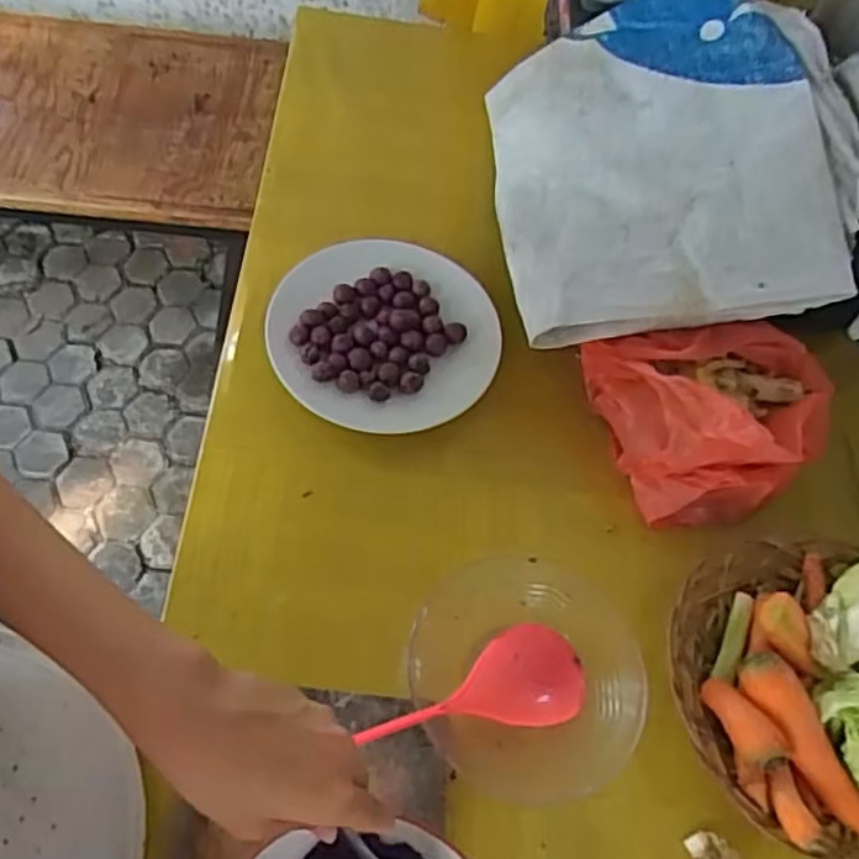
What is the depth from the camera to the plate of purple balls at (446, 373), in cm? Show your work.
Edge pixels: (263, 337), (502, 337)
Physical size across the line of sight ≈ 21.1 cm
Apparent size = 502 − 263 = 239 px
Focal length ≈ 790 px
Depth = focal length × physical size ÷ apparent size = 790 × 21.1 ÷ 239 = 69.7 cm
